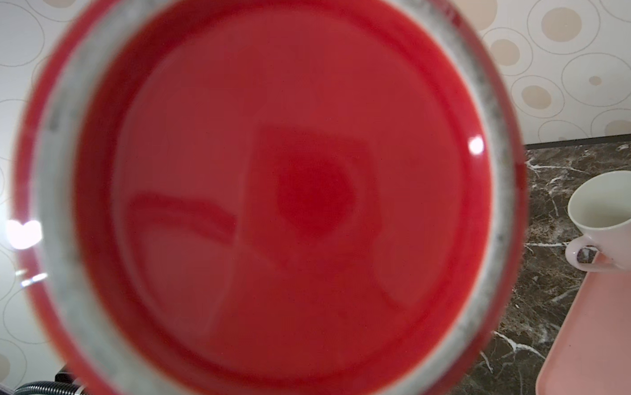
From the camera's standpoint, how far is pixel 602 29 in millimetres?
381

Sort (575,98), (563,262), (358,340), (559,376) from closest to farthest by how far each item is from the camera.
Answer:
(358,340) → (559,376) → (563,262) → (575,98)

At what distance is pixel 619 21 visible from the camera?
0.359 metres

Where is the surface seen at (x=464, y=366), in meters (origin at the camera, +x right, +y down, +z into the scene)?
(0.035, 0.036, 0.067)

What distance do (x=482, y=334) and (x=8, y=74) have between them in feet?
2.673

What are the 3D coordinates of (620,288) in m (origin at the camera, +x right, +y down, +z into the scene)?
(0.374, 0.104, 0.327)

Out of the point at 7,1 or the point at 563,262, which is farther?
the point at 7,1

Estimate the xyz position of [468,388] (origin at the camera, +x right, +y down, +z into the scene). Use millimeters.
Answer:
(222, 257, 421)

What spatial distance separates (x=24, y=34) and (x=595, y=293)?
3.238 ft

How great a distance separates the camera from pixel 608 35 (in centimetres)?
38.1

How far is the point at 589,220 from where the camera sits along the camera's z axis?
0.333 meters

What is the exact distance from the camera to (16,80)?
1.954 feet

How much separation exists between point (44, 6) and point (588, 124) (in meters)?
1.030

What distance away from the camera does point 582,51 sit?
1.388 feet

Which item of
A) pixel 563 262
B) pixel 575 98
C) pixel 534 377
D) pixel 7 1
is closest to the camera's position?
pixel 534 377

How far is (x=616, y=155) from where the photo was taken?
43.4cm

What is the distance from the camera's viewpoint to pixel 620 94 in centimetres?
42.5

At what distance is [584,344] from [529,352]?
0.068m

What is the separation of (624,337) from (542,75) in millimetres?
422

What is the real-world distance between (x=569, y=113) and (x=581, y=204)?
0.955 feet

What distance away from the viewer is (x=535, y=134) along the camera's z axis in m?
0.618

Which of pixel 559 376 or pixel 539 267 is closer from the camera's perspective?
pixel 559 376

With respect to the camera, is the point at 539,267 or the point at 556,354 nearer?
the point at 556,354
